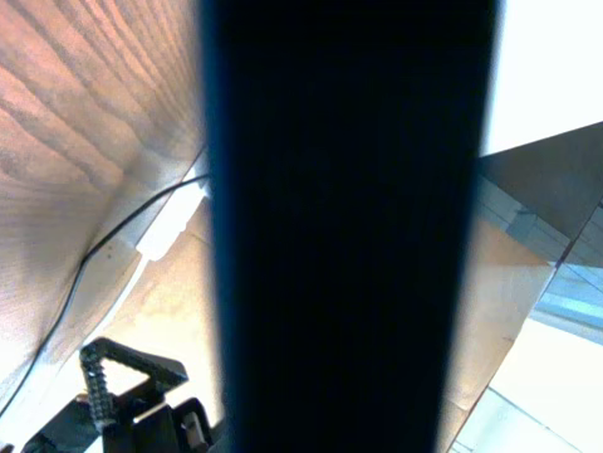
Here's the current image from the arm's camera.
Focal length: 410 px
**Question:** How much is the distance from pixel (x=599, y=186) to pixel (x=532, y=375), in centimeters? Roughly is fine.
**Answer:** The distance is about 238 centimeters.

**Question:** So how far away from us is pixel (x=16, y=369) in this picture, in centimeters? Roughly is fine.
**Answer:** It's about 39 centimeters away.

**Question:** Which is further off, pixel (x=602, y=256) or pixel (x=499, y=386)?
**Answer:** pixel (x=499, y=386)

**Question:** How much is the distance from pixel (x=16, y=369) to pixel (x=142, y=330), in centimeters? Roughly is fine.
**Answer:** Around 69 centimeters, point to point.

**Question:** Say the depth of pixel (x=194, y=180). Answer in centimeters. Roughly is fine.
**Answer:** Roughly 50 centimeters from the viewpoint.

**Question:** Does pixel (x=532, y=375) sit beyond the 150 centimeters mark from the camera? Reply YES or NO.
**Answer:** YES

